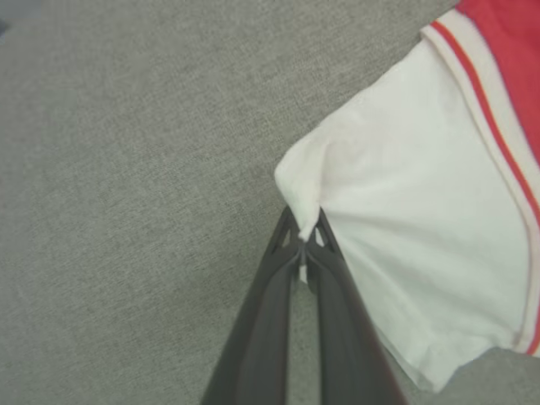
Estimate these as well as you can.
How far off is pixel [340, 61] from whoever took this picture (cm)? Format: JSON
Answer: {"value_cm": 12.8}
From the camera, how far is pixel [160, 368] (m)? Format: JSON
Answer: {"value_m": 0.149}
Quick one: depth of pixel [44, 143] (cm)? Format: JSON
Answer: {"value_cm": 16.4}
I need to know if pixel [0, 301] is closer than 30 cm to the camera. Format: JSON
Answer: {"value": true}
